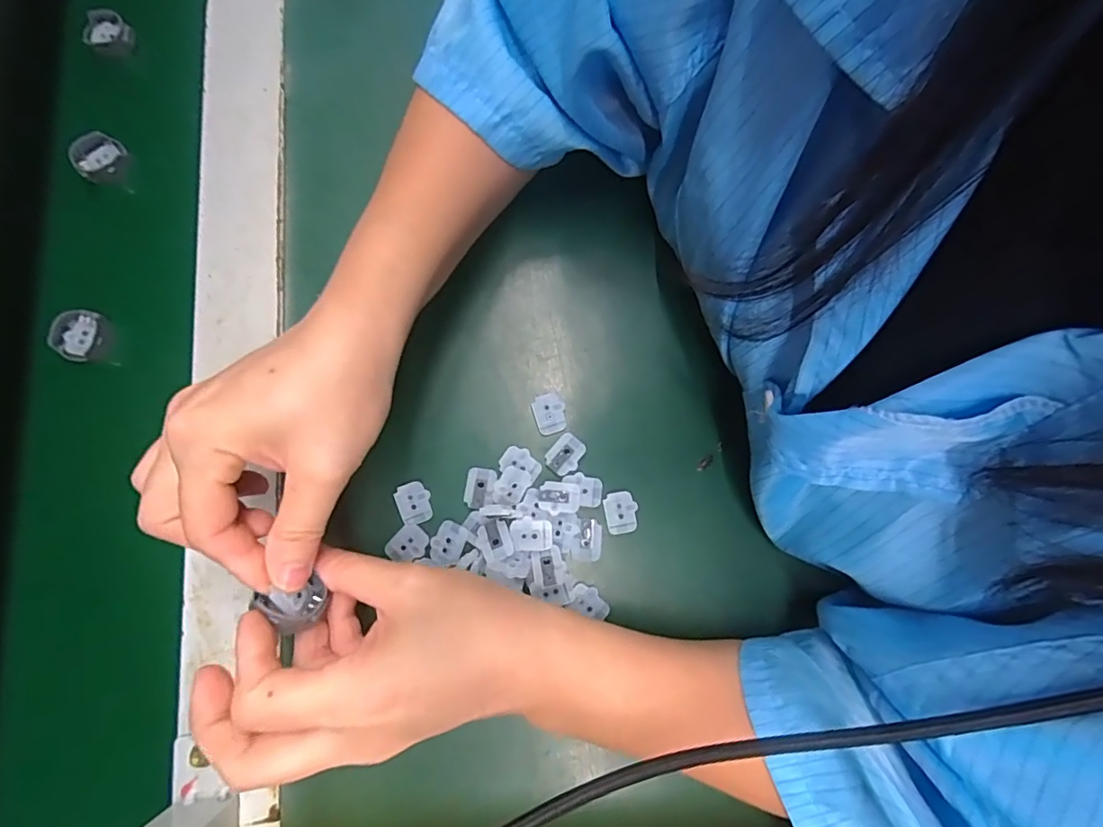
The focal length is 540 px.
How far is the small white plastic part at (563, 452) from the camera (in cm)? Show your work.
Opposite edges: (579, 439), (553, 472)
Real span: about 2.2 cm
Span in the image = sqrt((579 - 553)^2 + (472 - 439)^2) = 42 px
Distance from the camera = focal length * real span / span in the image = 540 * 2.2 / 42 = 28.3 cm
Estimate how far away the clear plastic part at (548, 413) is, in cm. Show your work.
Opposite edges: (544, 394), (557, 433)
Real span: about 2.3 cm
Span in the image = sqrt((557 - 544)^2 + (433 - 394)^2) = 41 px
Distance from the camera = focal length * real span / span in the image = 540 * 2.3 / 41 = 30.3 cm
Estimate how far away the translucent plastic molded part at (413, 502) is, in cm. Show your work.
Opposite edges: (413, 481), (413, 524)
Real span: about 2.3 cm
Span in the image = 524 - 481 = 43 px
Distance from the camera = focal length * real span / span in the image = 540 * 2.3 / 43 = 28.9 cm
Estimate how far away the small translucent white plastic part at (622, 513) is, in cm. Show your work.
Opposite edges: (620, 491), (620, 535)
Real span: about 2.3 cm
Span in the image = 535 - 491 = 44 px
Distance from the camera = focal length * real span / span in the image = 540 * 2.3 / 44 = 28.2 cm
